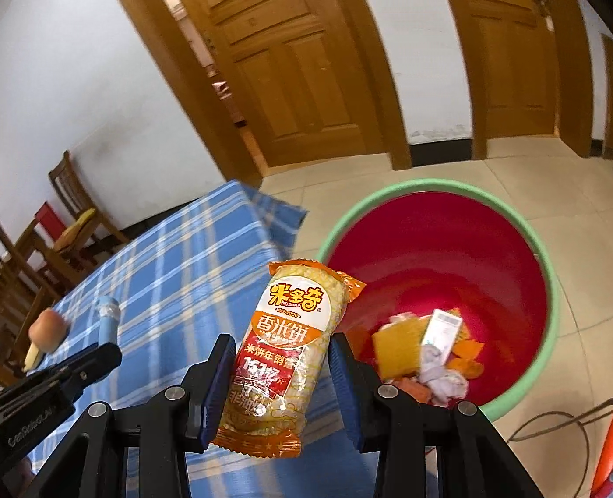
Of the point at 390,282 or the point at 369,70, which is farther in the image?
the point at 369,70

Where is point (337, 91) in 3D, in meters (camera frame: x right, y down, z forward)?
(0.179, -0.835, 1.255)

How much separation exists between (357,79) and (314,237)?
0.84 meters

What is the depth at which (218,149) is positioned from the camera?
4.246 ft

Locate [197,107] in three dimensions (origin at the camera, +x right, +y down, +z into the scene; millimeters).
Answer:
(-511, -705, 1120)

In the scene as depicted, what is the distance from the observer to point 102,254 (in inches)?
73.00

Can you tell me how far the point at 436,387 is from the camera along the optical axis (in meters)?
0.30

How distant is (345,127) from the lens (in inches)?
55.14

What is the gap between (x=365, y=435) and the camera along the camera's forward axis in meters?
0.06

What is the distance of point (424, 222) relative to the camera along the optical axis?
0.30 metres

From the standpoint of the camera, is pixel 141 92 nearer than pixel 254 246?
No

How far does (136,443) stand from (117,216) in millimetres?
2135

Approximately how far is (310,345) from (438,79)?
1.28 m

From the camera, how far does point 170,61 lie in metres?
0.93

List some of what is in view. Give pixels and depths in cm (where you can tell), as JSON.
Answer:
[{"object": "rice cracker packet", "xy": [290, 357], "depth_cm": 10.3}, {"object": "bin", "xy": [547, 278]}]

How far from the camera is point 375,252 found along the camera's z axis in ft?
1.06

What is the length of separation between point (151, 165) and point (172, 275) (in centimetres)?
142.0

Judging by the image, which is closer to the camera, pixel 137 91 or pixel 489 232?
pixel 489 232
